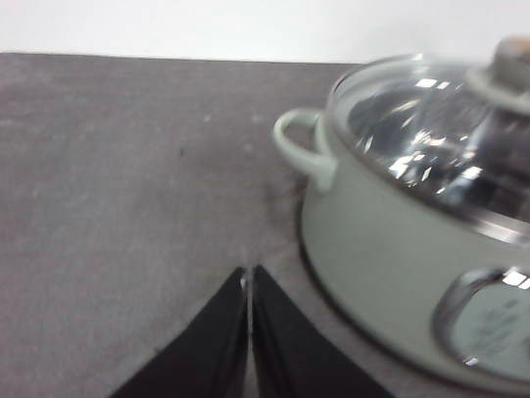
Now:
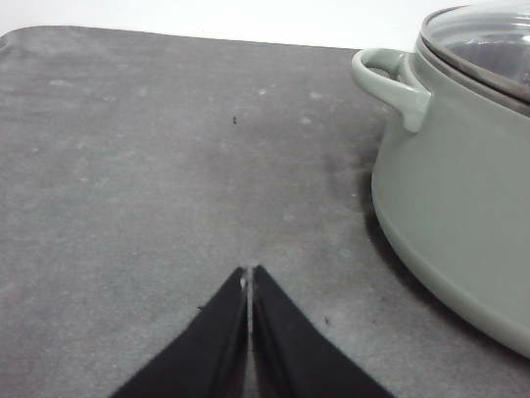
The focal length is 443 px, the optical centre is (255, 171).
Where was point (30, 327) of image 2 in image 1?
[8, 384]
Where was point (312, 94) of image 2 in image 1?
[253, 117]
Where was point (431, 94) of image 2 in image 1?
[336, 162]
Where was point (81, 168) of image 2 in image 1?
[38, 217]
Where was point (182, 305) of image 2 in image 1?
[141, 349]
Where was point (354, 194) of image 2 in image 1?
[290, 223]
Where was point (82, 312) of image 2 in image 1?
[52, 365]
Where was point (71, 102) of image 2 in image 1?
[21, 144]
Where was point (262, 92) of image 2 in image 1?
[206, 119]
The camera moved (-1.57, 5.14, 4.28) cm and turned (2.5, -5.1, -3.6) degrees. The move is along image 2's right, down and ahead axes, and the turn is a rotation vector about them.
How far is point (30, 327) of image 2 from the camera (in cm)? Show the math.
In image 1: (8, 384)
Lens distortion: small
Corrected for the turn = (8, 384) rotated by (-2.5, 5.1, 3.6) degrees = (40, 383)
Disparity in y = 383 - 327 = 56 px
Pixels from centre = 383 - 171 = 212 px
Depth = (focal length · move down - pixels from centre · move ahead) / disparity = (443 · 5.14 - 212 · 4.28) / 56 = (2277.02 - 907.36) / 56 = 1369.66 / 56 = 24.5 cm
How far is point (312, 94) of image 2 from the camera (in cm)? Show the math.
In image 1: (253, 117)
Lens distortion: small
Corrected for the turn = (253, 117) rotated by (-2.5, 5.1, 3.6) degrees = (295, 138)
Disparity in y = 138 - 94 = 44 px
Pixels from centre = 138 - 171 = -33 px
Depth = (focal length · move down - pixels from centre · move ahead) / disparity = (443 · 5.14 - (-33) · 4.28) / 44 = (2277.02 - (-141.24)) / 44 = 2418.26 / 44 = 55.0 cm
